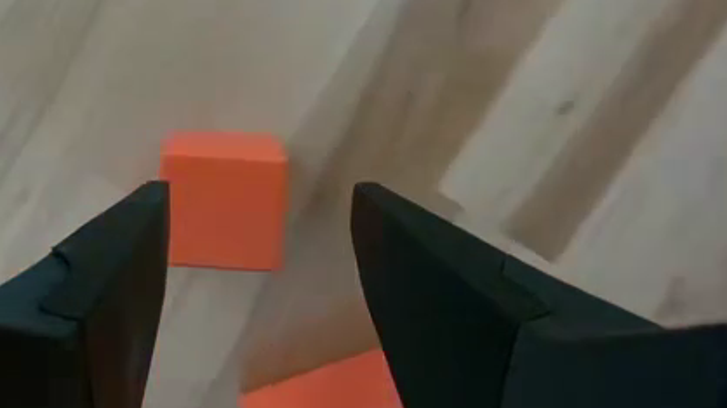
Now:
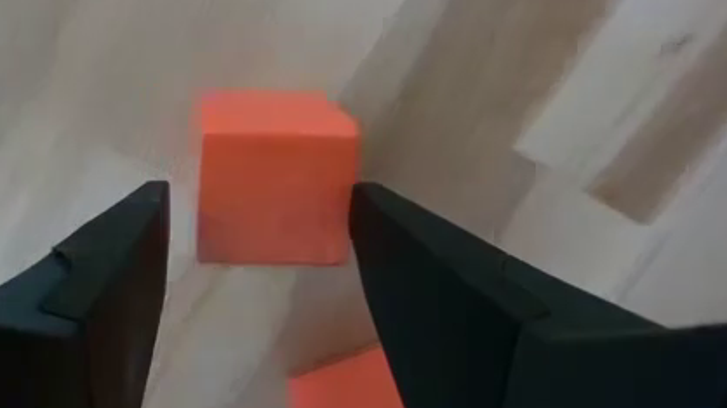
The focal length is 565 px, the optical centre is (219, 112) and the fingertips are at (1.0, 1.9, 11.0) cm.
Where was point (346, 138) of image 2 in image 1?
[283, 163]
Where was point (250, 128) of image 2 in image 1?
[205, 152]
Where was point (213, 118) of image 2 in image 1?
[178, 144]
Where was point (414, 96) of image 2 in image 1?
[351, 144]
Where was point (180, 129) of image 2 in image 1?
[148, 160]
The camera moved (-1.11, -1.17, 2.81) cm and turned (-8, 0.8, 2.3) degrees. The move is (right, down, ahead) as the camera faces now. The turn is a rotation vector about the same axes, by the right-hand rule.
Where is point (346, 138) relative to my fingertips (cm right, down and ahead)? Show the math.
In image 1: (283, 163)
Lens distortion: small
Without the rotation = (283, 163) rotated by (8, -0.8, -2.3) degrees = (275, 82)
Disparity in x = 275 - 346 = -71 px
Pixels from centre = 275 - 219 = 56 px
Depth = (focal length * move right - pixels from centre * move ahead) / disparity = (565 * (-1.11) - 56 * 2.81) / (-71) = (-627.15 - 157.36) / (-71) = -784.51 / (-71) = 11.0 cm
Right of the camera = (x - centre x) * depth / focal length = (346 - 219) * 11.0 / 565 = 2.5 cm
Down from the camera = (y - centre y) * depth / focal length = (138 - 112) * 11.0 / 565 = 0.5 cm
From the fingertips = (right, down, depth) - fingertips = (2.5, 0.5, 11.0) - (1.0, 1.9, 11.0) = (1.5, -1.4, 0.0) cm
If I closed now, would that point be between the fingertips? maybe
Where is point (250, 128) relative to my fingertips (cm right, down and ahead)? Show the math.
In image 1: (205, 152)
Lens distortion: small
Without the rotation = (205, 152) rotated by (8, -0.8, -2.3) degrees = (197, 74)
Disparity in y = 74 - 128 = -54 px
Pixels from centre = 74 - 112 = -38 px
Depth = (focal length * move down - pixels from centre * move ahead) / disparity = (565 * (-1.17) - (-38) * 2.81) / (-54) = (-661.05 - (-106.78)) / (-54) = -554.27 / (-54) = 10.3 cm
Right of the camera = (x - centre x) * depth / focal length = (250 - 219) * 10.3 / 565 = 0.6 cm
Down from the camera = (y - centre y) * depth / focal length = (128 - 112) * 10.3 / 565 = 0.3 cm
From the fingertips = (right, down, depth) - fingertips = (0.6, 0.3, 10.3) - (1.0, 1.9, 11.0) = (-0.4, -1.6, -0.7) cm
If I closed now, would that point be between the fingertips? maybe
